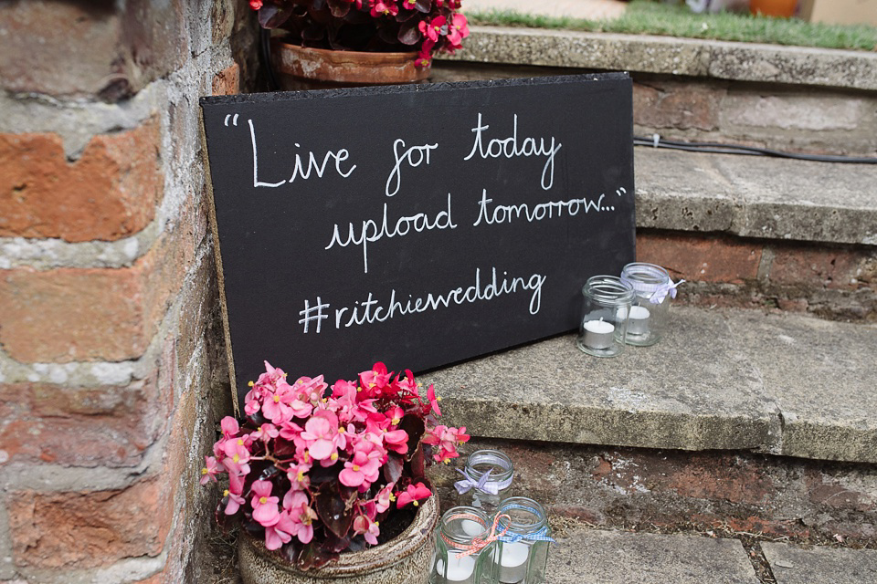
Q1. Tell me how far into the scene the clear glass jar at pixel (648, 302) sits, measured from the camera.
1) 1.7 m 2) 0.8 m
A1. 1

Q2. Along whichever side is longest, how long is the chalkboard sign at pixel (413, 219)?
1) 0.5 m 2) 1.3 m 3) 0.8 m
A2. 1

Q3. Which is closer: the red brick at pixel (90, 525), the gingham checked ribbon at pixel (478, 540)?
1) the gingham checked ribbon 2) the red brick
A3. 2

